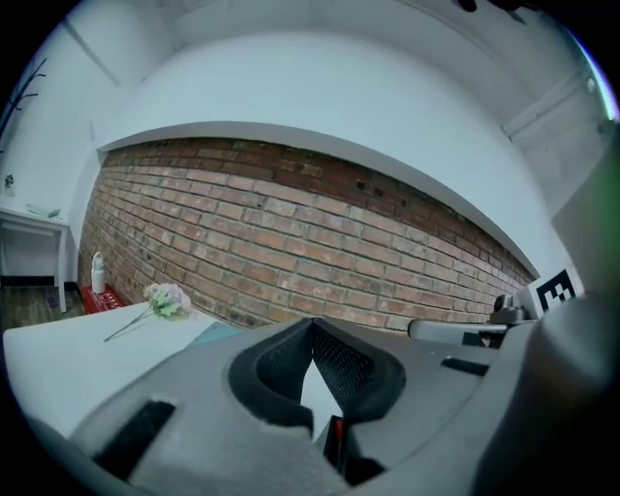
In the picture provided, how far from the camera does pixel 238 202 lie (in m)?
0.503

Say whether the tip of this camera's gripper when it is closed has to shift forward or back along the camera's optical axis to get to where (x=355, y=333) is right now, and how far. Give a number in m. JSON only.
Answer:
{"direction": "back", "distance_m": 0.030}

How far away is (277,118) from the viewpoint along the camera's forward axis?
1.257 ft

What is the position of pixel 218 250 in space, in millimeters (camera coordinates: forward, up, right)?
(483, -12, -334)

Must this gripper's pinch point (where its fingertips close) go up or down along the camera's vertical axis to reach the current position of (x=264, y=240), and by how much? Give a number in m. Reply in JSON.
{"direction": "up", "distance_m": 0.076}

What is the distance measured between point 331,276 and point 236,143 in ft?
2.245

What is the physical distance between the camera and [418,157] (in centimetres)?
38.9

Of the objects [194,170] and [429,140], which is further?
[194,170]

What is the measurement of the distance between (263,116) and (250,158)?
0.593 feet

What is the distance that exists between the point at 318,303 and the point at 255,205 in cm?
41.3

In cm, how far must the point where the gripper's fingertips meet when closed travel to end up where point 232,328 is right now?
42.0

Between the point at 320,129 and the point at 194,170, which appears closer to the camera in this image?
the point at 320,129

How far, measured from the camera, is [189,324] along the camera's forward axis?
1.157 ft

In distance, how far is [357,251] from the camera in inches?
19.67

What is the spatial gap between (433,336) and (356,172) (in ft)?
1.881

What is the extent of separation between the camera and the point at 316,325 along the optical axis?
0.330 feet

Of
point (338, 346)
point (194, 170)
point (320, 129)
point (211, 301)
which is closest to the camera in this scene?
point (338, 346)

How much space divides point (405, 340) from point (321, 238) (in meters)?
0.445

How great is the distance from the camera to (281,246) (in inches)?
19.37

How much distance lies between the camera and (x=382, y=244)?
1.659 feet

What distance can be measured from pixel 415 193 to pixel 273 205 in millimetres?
593

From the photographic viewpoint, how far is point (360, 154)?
1.404 ft

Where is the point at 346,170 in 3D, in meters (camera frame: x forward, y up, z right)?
(0.528, 0.301, 0.143)

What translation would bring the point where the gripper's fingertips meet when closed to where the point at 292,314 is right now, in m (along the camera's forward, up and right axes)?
(0.360, -0.176, -0.069)

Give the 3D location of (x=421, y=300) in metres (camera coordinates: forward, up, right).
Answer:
(0.489, -0.218, 0.455)

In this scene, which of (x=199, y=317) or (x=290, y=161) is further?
(x=290, y=161)

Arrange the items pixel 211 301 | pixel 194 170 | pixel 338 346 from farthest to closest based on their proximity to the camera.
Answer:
pixel 194 170, pixel 211 301, pixel 338 346
